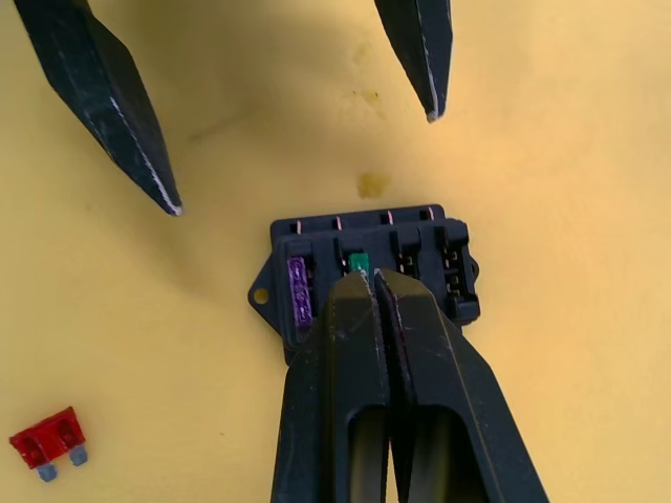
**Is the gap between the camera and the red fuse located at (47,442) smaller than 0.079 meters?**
No

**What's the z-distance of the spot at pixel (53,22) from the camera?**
9.5 centimeters

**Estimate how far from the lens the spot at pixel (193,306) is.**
14.3 centimeters

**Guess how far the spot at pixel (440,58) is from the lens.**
10.9 centimeters

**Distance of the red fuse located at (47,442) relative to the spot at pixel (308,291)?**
9.6 centimeters

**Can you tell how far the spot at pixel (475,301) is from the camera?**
13.6 centimeters

